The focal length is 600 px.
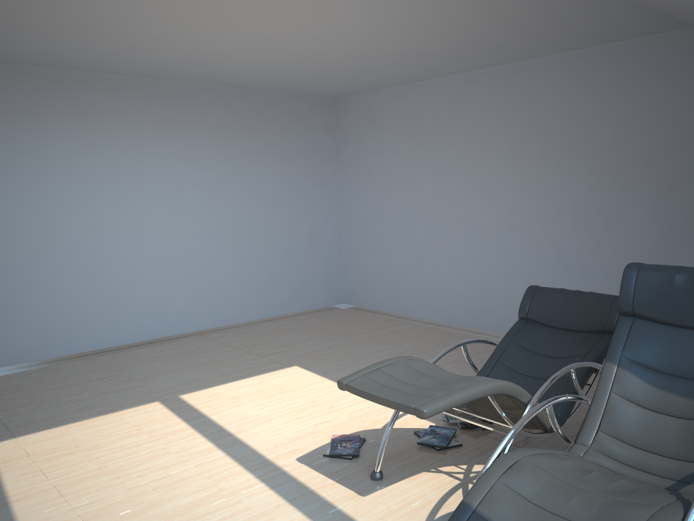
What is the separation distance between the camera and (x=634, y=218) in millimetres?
5457

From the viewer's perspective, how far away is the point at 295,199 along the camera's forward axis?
26.2 ft

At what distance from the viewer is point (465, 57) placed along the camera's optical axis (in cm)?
590

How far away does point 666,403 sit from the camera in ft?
9.25

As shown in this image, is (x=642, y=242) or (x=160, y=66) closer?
(x=642, y=242)

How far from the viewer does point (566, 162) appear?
5.91 metres

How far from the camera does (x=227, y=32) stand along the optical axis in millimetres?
4788

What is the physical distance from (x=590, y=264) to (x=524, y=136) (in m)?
1.48

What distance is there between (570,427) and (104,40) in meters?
4.67

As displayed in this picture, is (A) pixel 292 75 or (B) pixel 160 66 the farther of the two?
(A) pixel 292 75

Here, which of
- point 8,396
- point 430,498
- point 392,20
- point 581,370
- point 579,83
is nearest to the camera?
point 430,498

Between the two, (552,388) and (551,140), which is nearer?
(552,388)

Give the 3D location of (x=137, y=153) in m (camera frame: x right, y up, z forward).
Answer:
(-2.29, 1.17, 6.56)

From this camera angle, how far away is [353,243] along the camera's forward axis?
27.6 ft

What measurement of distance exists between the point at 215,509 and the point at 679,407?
2.37m

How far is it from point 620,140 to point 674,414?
3401 millimetres

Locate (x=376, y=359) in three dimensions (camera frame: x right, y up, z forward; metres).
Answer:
(0.29, -0.98, 5.94)

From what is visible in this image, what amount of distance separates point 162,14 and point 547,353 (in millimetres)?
3530

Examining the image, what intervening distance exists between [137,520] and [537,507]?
204 cm

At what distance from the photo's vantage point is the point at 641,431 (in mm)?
2818

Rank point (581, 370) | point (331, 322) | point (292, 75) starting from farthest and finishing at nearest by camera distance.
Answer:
point (331, 322) > point (292, 75) > point (581, 370)

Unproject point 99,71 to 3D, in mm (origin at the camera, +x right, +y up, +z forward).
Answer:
(-2533, 1935, 6162)

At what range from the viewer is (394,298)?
790 cm
